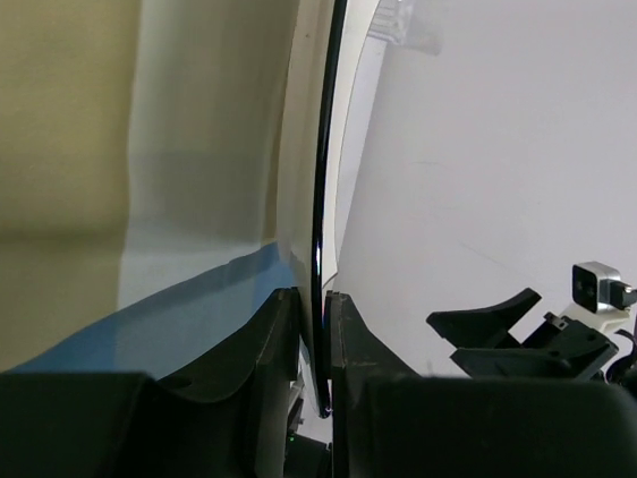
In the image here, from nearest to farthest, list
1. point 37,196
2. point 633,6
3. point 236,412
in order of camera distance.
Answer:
point 236,412 < point 37,196 < point 633,6

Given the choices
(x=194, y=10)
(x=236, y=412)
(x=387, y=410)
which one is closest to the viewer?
(x=387, y=410)

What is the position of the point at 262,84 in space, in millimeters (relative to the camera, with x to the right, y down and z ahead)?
(-30, -84, 243)

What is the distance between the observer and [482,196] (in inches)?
30.41

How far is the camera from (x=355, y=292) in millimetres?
856

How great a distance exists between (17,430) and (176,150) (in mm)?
157

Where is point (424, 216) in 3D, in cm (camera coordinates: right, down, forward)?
(19.1, -4.0, 80.0)

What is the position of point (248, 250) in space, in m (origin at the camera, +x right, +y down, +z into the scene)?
(-0.044, 0.008, 0.285)

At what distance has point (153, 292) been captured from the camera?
186 mm

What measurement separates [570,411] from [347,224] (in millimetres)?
804

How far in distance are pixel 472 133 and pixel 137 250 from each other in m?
0.700

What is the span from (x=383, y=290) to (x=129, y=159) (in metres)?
0.727

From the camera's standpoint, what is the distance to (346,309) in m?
0.123

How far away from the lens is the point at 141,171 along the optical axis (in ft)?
0.521

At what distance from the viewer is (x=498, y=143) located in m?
0.751

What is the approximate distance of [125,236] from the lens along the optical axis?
159 mm

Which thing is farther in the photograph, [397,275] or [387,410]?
[397,275]

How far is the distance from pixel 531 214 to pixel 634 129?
20.2cm

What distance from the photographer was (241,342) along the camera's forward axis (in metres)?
0.098

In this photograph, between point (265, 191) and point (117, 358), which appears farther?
point (265, 191)

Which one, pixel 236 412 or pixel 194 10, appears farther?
pixel 194 10

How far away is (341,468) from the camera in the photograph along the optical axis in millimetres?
61

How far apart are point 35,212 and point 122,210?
3.6 centimetres
